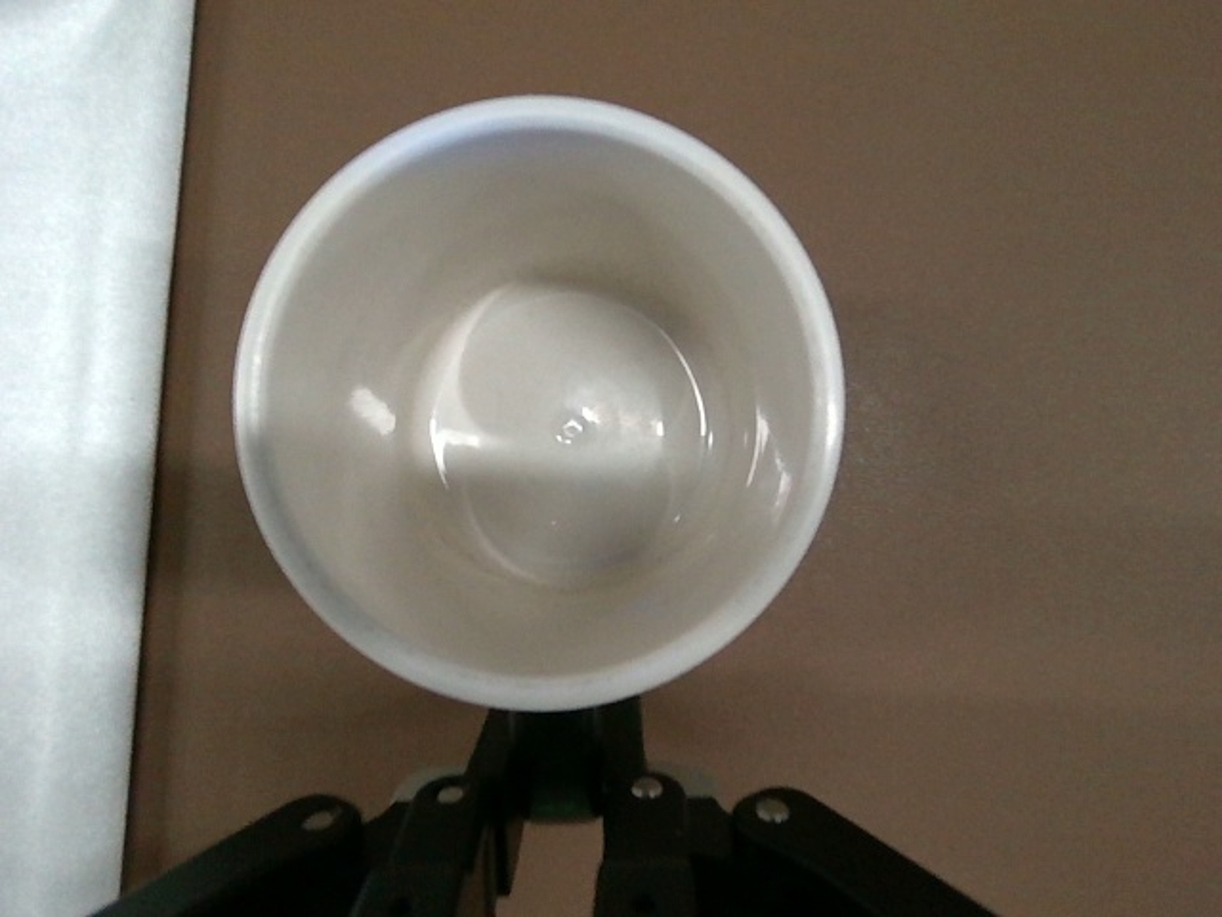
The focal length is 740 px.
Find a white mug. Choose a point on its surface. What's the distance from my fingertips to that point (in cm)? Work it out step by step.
Where the fingertips would meet: pixel (566, 730), depth ≈ 16.4 cm
White mug: pixel (541, 377), depth ≈ 19.0 cm
Forward = object depth − fingertip depth = 19.0 − 16.4 = 2.6 cm
Right of the fingertips ≈ -0.8 cm
Down from the fingertips ≈ -8.1 cm
Straight-line distance = √(forward² + right² + down²) = √(2.6² + (-0.8)² + (-8.1)²) = 8.5 cm
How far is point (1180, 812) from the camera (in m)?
0.200
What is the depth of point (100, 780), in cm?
19.6
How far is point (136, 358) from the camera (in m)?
0.200
